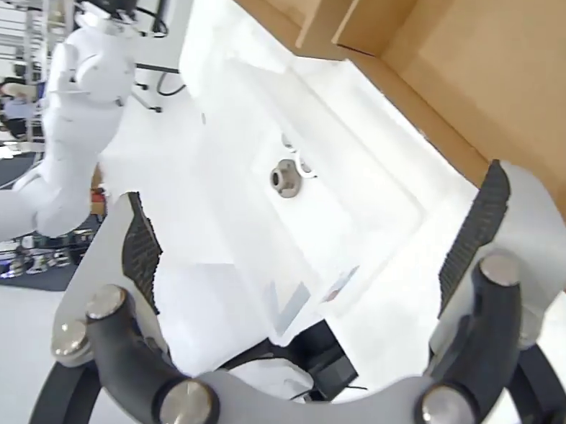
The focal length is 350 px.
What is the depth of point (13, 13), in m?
4.607
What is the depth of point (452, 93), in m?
0.309
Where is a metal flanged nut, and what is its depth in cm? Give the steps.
Pixel: (282, 181)
Endpoints: (278, 161), (293, 196)
Size in the image = √((293 - 278)² + (196 - 161)²) = 38 px
Physical size ≈ 5.4 cm
Depth = focal length × physical size / size in the image = 350 × 5.4 / 38 = 49.7 cm
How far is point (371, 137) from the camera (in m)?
0.391
